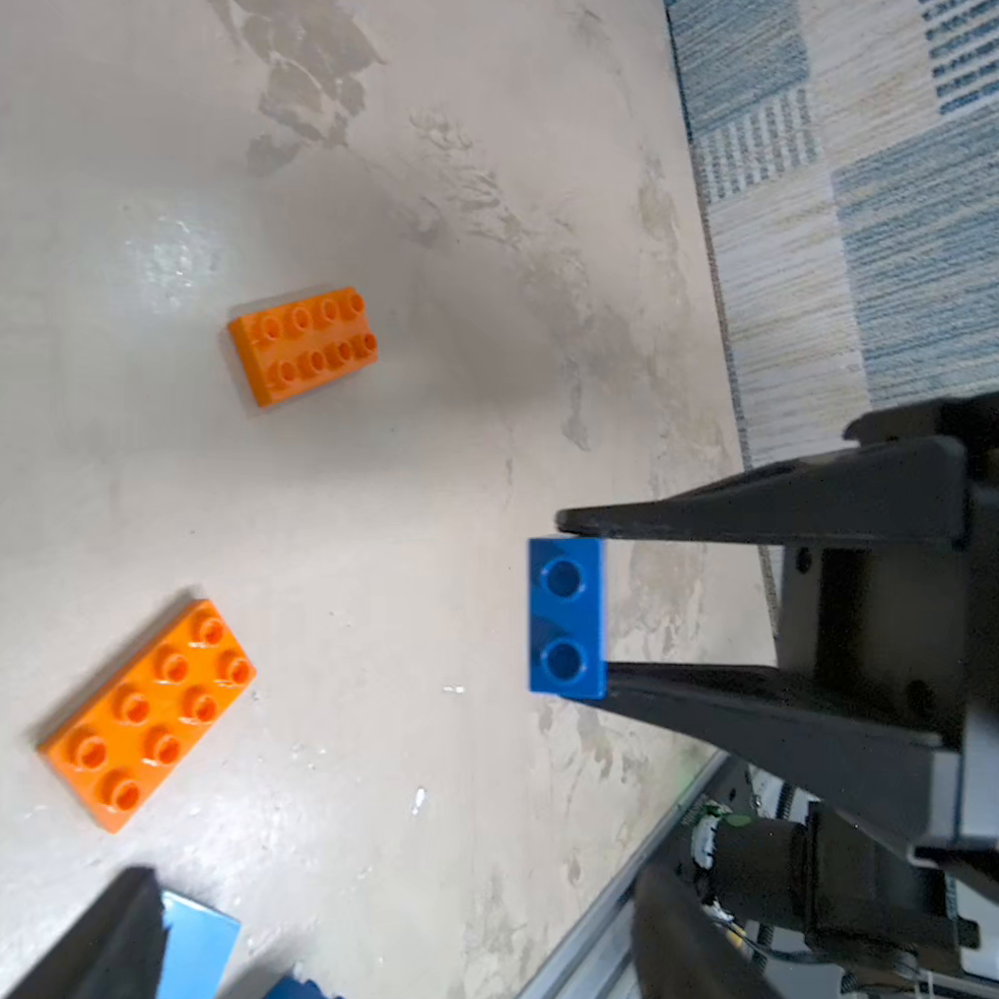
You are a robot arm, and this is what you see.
how far apart the orange brick at <153, 712> and the dark blue lego brick at <567, 559>
131mm.

How broad is the orange brick at <153, 712>?
30mm.

The orange brick at <153, 712> or the dark blue lego brick at <567, 559>: which one is farther away from the camera?
The orange brick.

